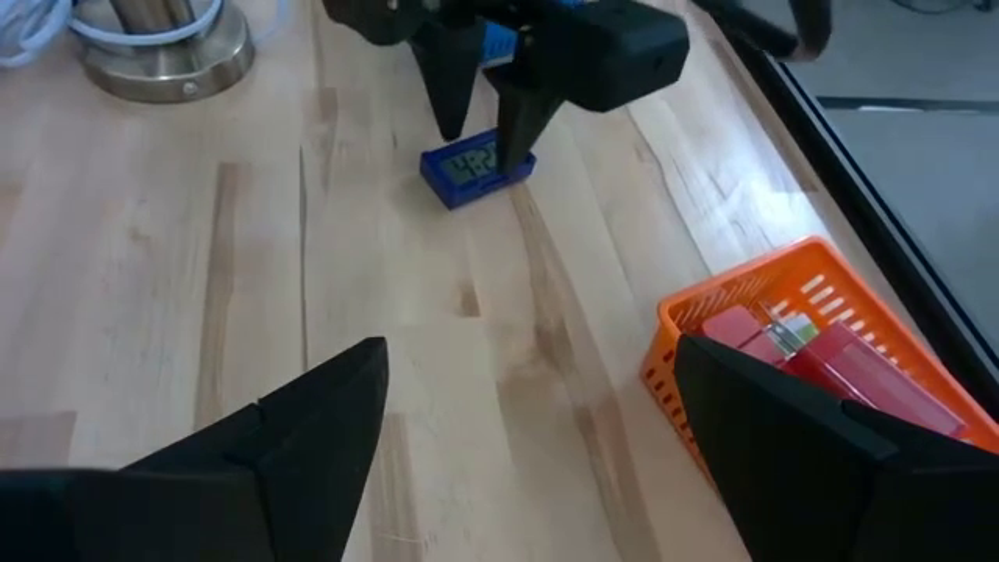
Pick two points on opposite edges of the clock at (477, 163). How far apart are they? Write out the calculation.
Physical size ≈ 3.8 cm
Endpoints: (467, 137), (489, 193)
Size in the image = √((489 - 467)² + (193 - 137)²) = 60 px
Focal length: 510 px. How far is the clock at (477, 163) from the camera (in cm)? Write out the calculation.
Depth = focal length · physical size / size in the image = 510 · 3.8 / 60 = 32.3 cm
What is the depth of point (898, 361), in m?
0.23
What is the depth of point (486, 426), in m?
0.24
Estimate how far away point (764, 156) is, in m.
0.38
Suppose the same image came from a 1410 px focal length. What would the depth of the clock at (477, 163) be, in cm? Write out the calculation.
Depth = focal length · physical size / size in the image = 1410 · 3.8 / 60 = 89.3 cm
